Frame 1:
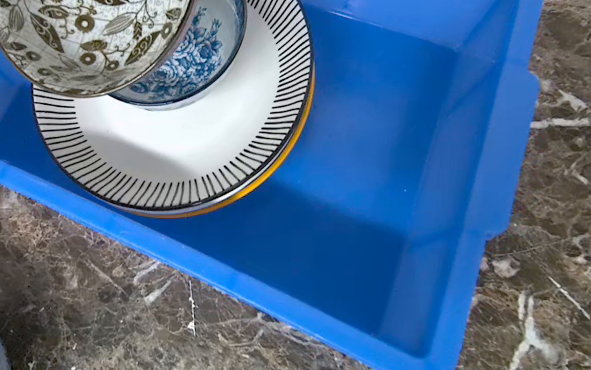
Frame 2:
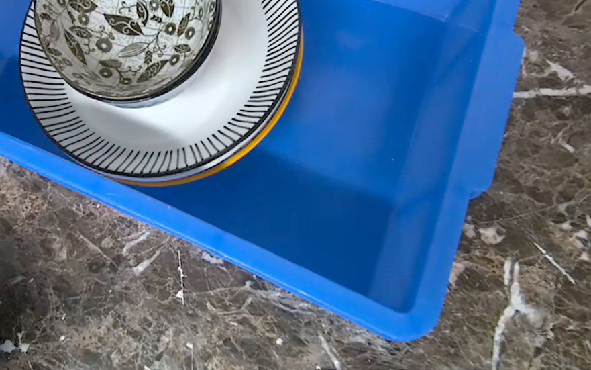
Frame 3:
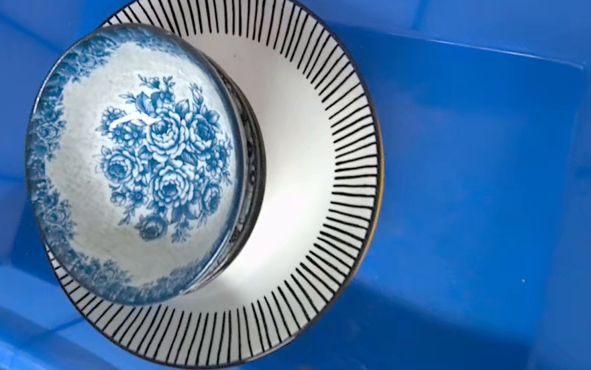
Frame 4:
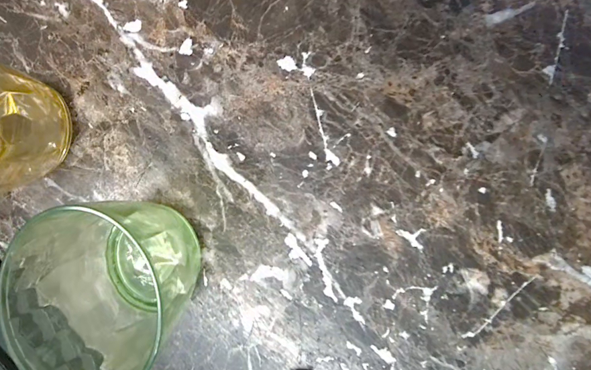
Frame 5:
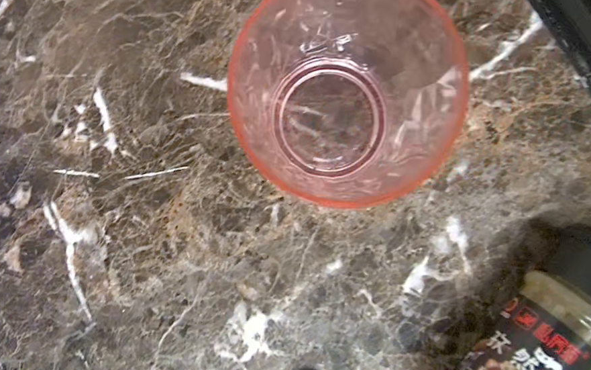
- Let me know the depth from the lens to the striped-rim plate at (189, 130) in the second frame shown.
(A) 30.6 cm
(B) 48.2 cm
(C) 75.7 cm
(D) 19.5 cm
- (A) 30.6 cm
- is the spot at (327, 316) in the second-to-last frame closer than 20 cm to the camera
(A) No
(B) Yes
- (A) No
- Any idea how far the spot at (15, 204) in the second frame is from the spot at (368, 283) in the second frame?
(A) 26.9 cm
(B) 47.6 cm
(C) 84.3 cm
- (A) 26.9 cm
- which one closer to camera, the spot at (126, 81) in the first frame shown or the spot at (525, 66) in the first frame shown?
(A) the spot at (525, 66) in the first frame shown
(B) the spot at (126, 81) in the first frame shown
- (B) the spot at (126, 81) in the first frame shown
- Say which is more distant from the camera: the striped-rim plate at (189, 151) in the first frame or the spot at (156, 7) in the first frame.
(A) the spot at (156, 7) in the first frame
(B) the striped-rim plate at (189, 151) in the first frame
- (B) the striped-rim plate at (189, 151) in the first frame
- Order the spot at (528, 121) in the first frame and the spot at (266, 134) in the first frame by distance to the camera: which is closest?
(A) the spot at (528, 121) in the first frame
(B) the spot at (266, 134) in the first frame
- (A) the spot at (528, 121) in the first frame
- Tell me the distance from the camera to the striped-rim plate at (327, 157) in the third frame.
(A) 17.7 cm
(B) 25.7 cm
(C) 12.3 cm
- (B) 25.7 cm
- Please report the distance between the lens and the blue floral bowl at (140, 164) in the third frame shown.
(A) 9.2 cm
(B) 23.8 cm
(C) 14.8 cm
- (B) 23.8 cm
